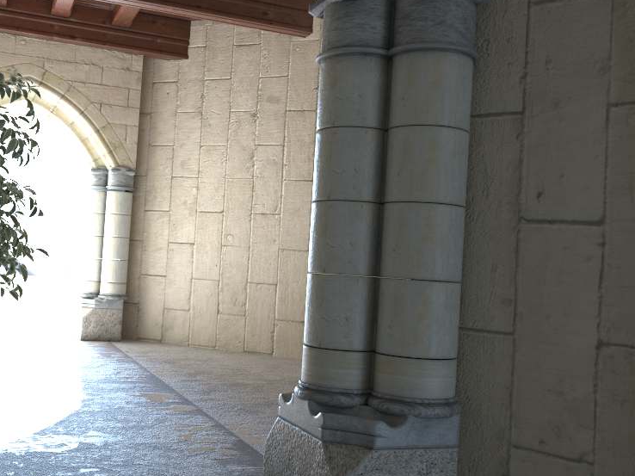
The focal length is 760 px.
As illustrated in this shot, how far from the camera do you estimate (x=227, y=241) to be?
753 cm

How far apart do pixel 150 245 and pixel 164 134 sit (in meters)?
1.17

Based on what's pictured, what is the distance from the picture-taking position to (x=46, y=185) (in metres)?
9.12

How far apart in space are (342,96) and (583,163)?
744mm

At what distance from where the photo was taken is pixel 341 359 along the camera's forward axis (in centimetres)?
236

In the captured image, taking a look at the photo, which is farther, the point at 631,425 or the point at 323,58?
the point at 323,58

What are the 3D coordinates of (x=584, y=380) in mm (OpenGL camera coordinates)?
(760, -405, -2222)

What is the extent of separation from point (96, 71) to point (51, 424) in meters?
4.79

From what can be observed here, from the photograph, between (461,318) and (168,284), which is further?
(168,284)

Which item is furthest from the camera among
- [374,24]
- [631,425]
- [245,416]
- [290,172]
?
[290,172]

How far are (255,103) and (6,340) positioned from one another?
3.29 metres

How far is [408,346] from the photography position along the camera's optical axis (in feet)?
7.50

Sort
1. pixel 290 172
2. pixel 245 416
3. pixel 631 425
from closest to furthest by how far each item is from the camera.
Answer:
1. pixel 631 425
2. pixel 245 416
3. pixel 290 172

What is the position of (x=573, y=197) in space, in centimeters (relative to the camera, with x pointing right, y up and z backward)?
(75, 12, -228)

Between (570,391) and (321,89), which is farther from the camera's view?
(321,89)

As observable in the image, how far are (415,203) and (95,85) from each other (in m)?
6.00

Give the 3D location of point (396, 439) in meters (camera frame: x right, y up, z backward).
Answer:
(0.23, -0.59, -2.23)

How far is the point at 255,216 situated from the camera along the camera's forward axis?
7.44 meters

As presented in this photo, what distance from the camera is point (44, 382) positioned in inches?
191

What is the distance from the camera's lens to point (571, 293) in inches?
89.1

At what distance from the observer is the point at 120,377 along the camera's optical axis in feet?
17.3

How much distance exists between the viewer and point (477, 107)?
97.9 inches

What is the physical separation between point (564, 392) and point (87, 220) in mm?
6307
